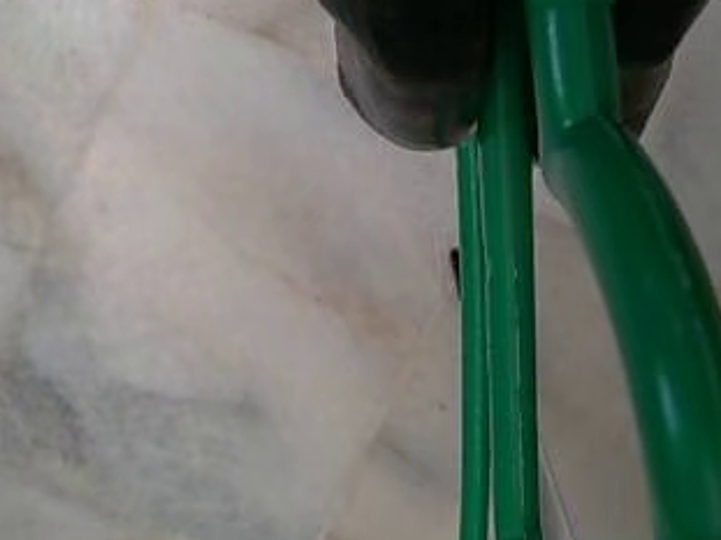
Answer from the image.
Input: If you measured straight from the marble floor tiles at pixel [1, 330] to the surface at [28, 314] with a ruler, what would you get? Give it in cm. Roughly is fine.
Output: 2 cm
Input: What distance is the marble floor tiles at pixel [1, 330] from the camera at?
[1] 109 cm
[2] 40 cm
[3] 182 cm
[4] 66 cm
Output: [4]
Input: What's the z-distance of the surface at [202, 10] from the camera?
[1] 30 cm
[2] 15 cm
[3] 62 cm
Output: [3]
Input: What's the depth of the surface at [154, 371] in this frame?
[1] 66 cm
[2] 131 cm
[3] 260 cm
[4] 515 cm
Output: [1]
